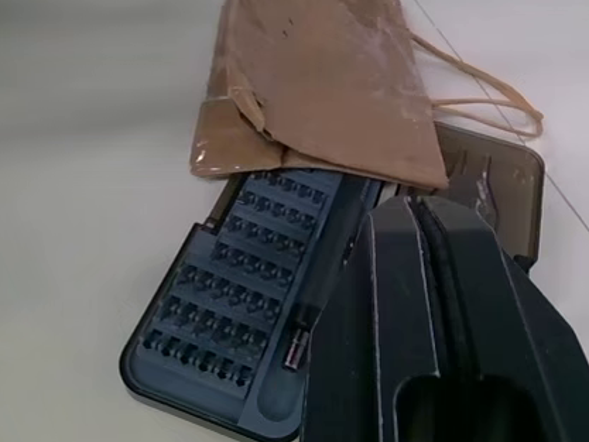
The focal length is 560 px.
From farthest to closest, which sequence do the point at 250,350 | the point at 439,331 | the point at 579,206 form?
the point at 579,206
the point at 250,350
the point at 439,331

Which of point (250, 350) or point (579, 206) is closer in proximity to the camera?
point (250, 350)

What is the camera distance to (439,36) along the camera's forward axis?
0.410m

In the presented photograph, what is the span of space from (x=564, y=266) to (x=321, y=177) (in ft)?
0.500

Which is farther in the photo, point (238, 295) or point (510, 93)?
point (510, 93)

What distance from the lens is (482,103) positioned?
14.90 inches

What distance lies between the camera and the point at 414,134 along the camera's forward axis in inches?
12.27

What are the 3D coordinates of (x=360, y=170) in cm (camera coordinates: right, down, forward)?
(3.5, -2.7, 29.0)

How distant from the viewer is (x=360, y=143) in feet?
0.956

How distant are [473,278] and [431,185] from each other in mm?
242

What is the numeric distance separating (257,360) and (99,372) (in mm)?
63

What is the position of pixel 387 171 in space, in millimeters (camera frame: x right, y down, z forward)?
(49, -26, 290)

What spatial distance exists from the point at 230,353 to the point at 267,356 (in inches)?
0.61

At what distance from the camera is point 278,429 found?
0.229 meters

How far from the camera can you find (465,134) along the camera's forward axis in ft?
1.122

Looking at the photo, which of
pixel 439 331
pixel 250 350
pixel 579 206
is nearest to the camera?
pixel 439 331

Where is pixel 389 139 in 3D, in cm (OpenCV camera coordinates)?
(5.2, -4.5, 30.1)

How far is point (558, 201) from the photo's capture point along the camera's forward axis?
344 millimetres

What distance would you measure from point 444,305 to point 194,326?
0.626 ft

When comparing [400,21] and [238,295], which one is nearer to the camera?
[238,295]

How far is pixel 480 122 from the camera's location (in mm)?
369

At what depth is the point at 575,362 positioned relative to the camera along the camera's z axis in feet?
0.197

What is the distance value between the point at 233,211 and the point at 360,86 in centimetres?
10.9
